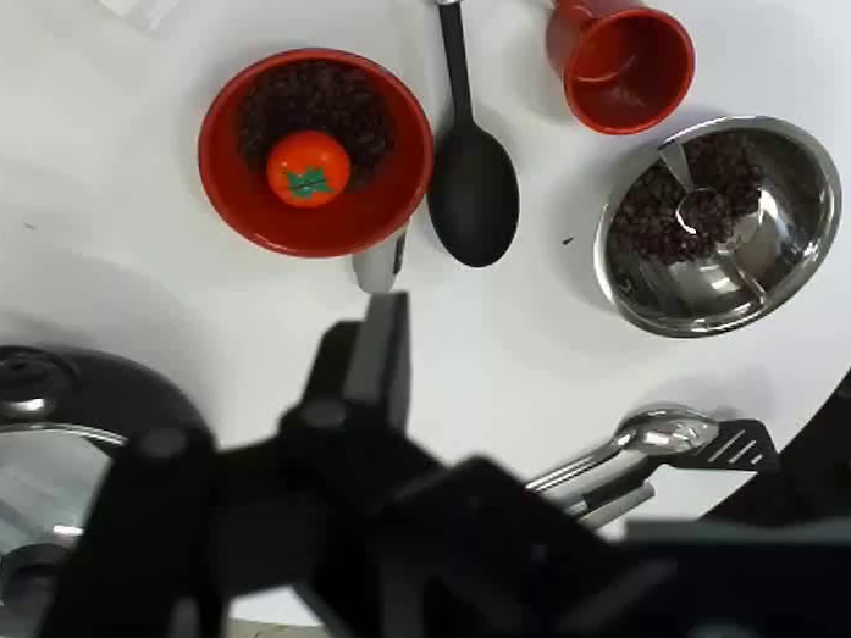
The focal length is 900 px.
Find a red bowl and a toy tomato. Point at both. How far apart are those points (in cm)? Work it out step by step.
Red bowl: pixel (319, 216), depth ≈ 67.4 cm
Toy tomato: pixel (309, 168), depth ≈ 64.7 cm
Offset across the image ≈ 3.4 cm
Depth offset = 67.4 − 64.7 = 2.7 cm
Distance = √(offset across the image² + depth offset²) = √(3.4² + 2.7²) = 4.3 cm
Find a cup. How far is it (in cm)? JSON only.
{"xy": [609, 57], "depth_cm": 65.2}
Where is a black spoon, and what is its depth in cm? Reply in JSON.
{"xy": [474, 194], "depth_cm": 69.3}
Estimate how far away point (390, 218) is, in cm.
66.3
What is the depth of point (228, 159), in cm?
64.7
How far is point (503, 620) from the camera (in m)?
0.08
